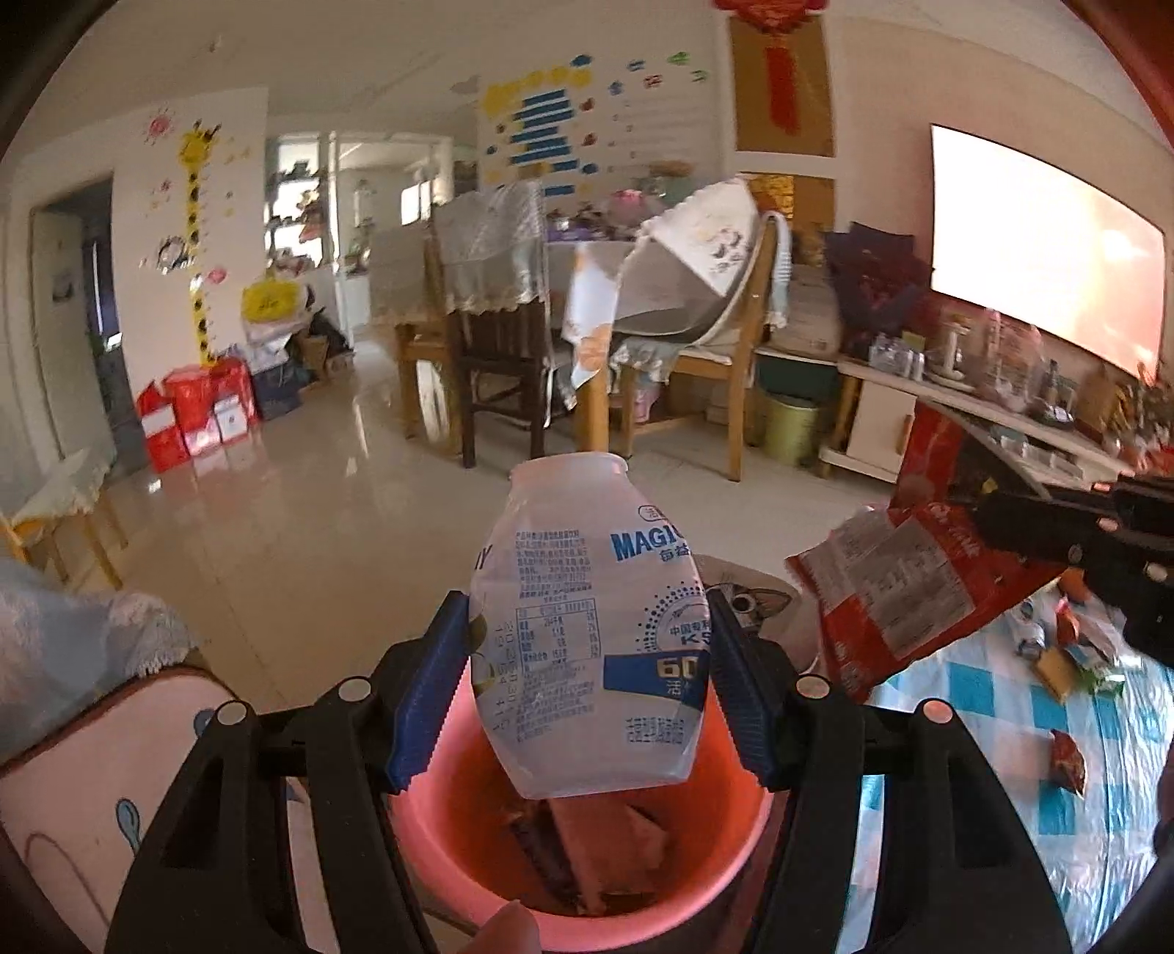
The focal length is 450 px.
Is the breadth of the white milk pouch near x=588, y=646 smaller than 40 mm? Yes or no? no
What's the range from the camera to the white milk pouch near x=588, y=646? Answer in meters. 0.096 m
